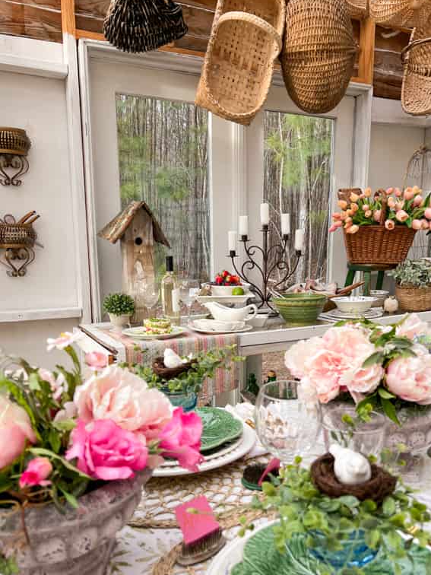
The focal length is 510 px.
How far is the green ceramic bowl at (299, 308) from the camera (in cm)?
194.0
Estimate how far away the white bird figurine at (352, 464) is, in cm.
47.9
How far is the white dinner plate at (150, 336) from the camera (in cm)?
172.4
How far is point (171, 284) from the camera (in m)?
1.91
